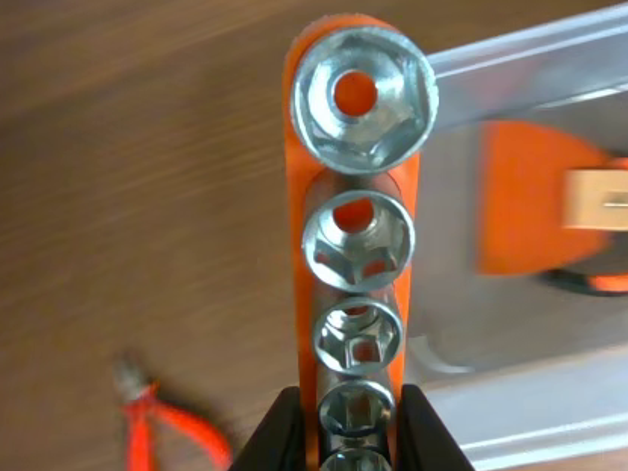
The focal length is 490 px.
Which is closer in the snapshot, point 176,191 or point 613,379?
point 613,379

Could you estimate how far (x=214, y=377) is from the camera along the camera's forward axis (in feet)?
1.10

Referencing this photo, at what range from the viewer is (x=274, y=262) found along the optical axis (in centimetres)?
33.2

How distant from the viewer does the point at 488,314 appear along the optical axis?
1.000 feet

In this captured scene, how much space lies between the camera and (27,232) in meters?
0.36

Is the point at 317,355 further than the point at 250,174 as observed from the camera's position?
No

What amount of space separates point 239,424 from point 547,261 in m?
0.22

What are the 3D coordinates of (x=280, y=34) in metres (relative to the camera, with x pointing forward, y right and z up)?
(0.341, -0.022, 0.138)

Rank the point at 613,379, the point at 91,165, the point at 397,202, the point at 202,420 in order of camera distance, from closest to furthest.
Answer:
the point at 397,202 < the point at 613,379 < the point at 202,420 < the point at 91,165

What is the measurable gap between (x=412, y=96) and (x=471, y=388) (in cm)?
28.3

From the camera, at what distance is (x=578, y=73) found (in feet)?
0.92

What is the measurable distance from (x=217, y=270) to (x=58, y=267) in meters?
0.12

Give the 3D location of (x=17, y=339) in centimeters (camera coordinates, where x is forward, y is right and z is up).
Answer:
(36.2, -20.8, -7.4)

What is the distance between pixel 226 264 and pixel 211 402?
0.303 ft

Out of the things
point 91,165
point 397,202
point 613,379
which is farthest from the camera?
point 91,165

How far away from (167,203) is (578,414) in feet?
0.99

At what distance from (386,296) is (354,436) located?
0.082ft

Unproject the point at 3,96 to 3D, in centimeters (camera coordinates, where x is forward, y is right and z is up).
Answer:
(37.5, -22.5, 10.1)

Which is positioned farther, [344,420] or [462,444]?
[462,444]

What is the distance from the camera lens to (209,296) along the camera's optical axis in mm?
339

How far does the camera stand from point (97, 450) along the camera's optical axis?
0.35 meters

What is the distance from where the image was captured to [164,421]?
1.111 feet

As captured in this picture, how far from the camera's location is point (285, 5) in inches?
13.44
